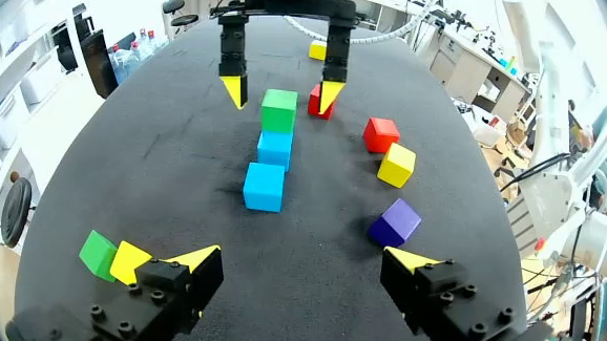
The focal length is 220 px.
If sunlight bounced off a mirror at the blue cube at (264,183) and landed on the yellow cube at (397,167), which way in the frame would the reflected light travel, left or right?
=> right
If a sheet slid horizontally across the camera's lens and covered the blue cube at (264,183) before the red cube at (380,133), which side did it come in from, left or right?
=> left
Measuring x from the photo's centre, increasing to the left, is the purple cube at (397,225)'s horizontal error negative or positive?
=> negative
Would a robot that believes the purple cube at (397,225) is further right than the green cube at (280,102) in this view be mistaken?
=> no
Copying the photo's arrangement of the yellow cube at (397,167) and the green cube at (280,102) onto a shelf, which side would the green cube at (280,102) occupy, left or right?
=> left
Measuring in pixels up from the bottom edge of the photo, is the purple cube at (397,225) at a lesser height than the green cube at (280,102)?
=> yes
